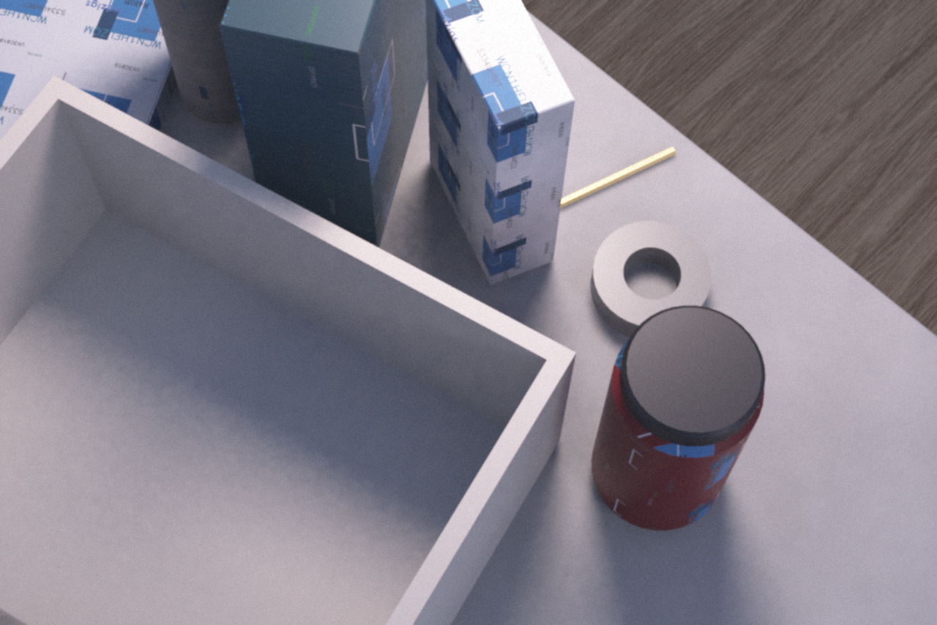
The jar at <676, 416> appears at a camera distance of 68.6 centimeters.
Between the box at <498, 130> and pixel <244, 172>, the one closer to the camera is the box at <498, 130>.
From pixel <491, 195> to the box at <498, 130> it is 6.9 centimeters.
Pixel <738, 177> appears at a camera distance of 195.8 centimeters.
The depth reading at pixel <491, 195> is 78.0 centimeters.
